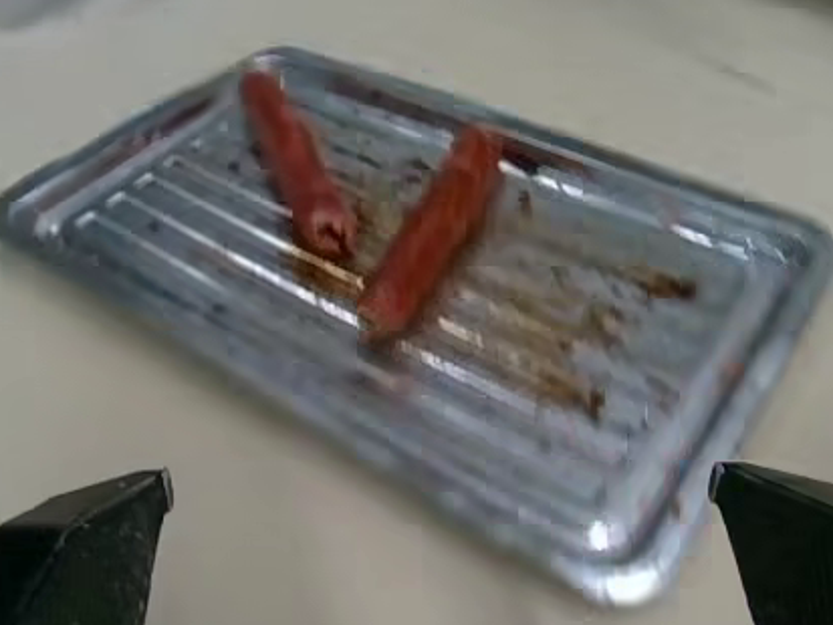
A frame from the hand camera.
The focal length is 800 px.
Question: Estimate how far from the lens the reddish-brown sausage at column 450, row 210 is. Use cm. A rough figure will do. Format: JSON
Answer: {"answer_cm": 24}

